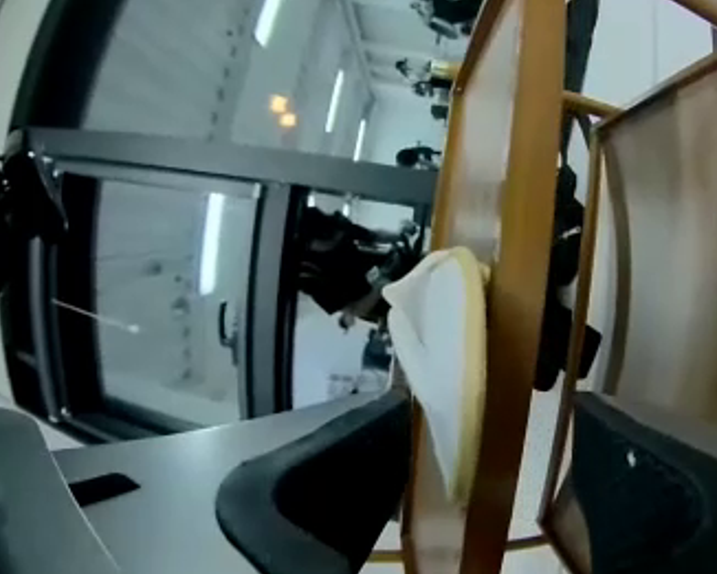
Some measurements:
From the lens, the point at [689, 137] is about 20.4 cm away.
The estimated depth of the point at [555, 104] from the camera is 10.7 cm.
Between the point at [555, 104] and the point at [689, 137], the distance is 27.7 cm.
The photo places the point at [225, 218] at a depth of 92.0 cm.
